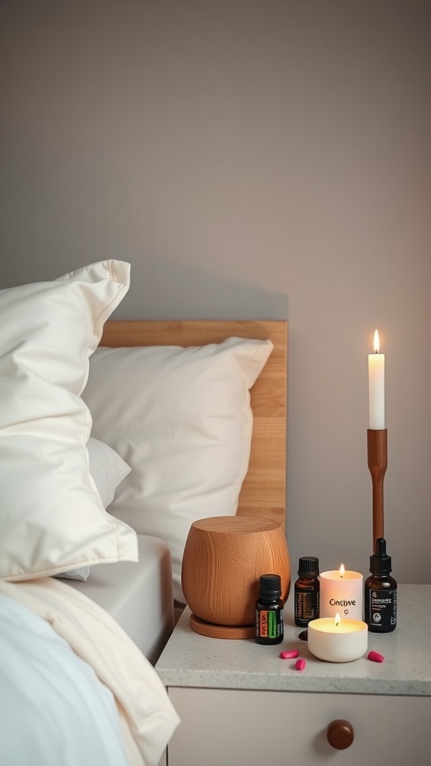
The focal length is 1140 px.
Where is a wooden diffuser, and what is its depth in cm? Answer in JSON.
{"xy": [232, 571], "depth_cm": 125.5}
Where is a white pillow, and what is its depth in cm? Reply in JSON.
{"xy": [177, 432], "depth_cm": 146.6}
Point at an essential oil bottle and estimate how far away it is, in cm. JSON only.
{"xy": [380, 592], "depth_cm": 126.8}
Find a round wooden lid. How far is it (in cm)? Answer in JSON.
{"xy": [236, 524], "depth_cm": 131.4}
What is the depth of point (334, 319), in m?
1.593
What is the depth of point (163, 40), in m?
1.620
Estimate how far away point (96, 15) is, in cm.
163.7
